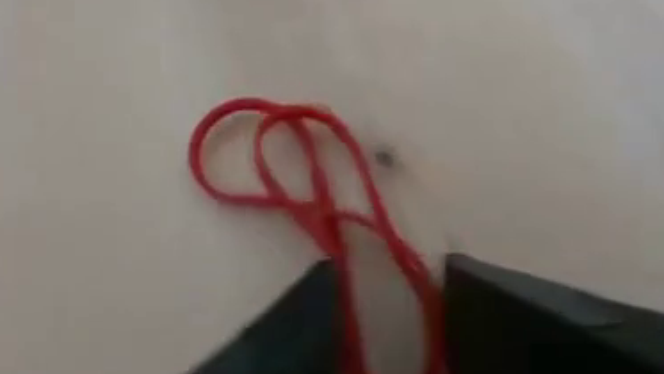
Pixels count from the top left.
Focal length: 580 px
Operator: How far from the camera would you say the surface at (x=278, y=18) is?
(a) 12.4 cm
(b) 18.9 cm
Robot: a
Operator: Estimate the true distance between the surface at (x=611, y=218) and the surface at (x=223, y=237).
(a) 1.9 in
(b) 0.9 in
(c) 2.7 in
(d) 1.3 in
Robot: c
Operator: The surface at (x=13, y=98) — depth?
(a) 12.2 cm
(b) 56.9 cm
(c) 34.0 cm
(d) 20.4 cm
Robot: a
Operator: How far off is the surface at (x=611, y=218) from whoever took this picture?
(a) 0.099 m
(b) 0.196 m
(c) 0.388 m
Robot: a
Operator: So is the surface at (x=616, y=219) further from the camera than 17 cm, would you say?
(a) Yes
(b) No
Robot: b
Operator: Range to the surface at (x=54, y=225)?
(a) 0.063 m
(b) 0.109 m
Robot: b
